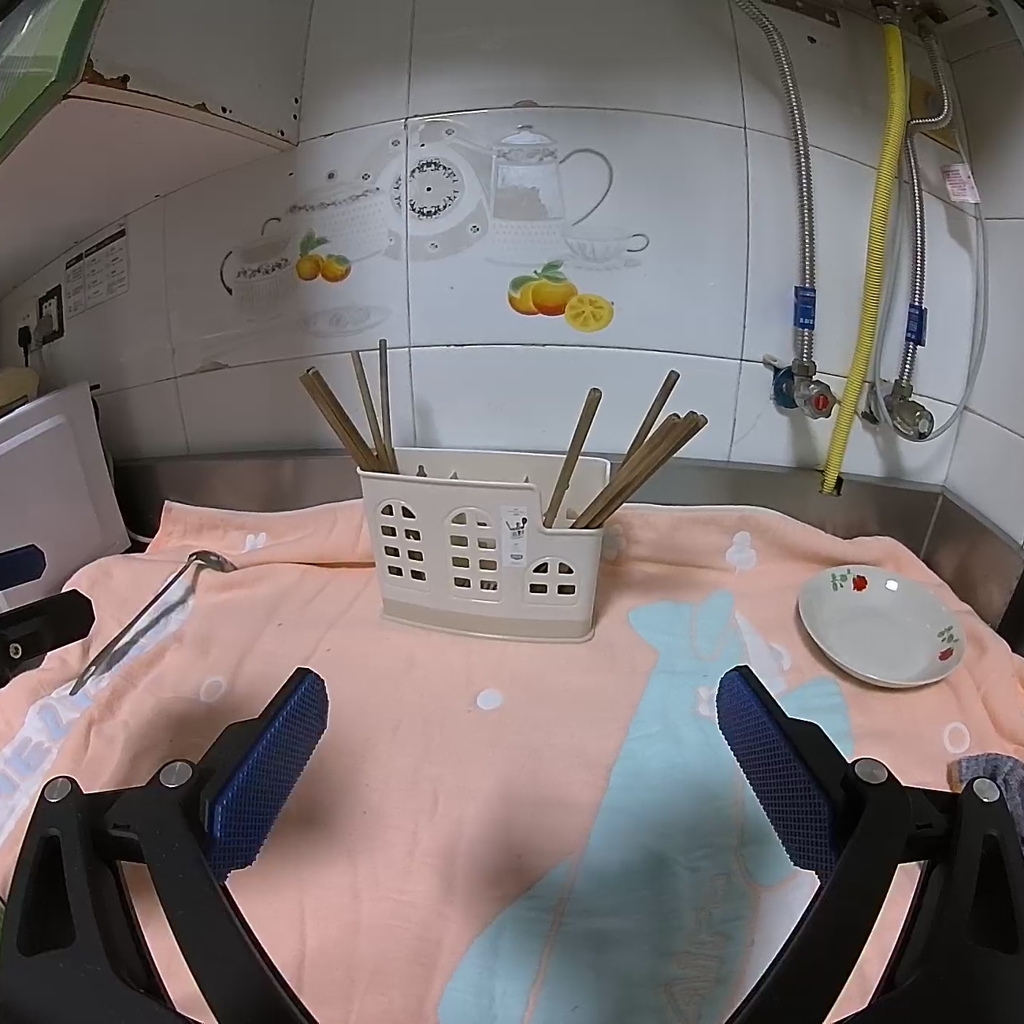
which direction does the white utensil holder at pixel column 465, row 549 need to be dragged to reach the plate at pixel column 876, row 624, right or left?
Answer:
right
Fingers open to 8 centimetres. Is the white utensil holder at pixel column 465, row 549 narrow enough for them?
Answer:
No
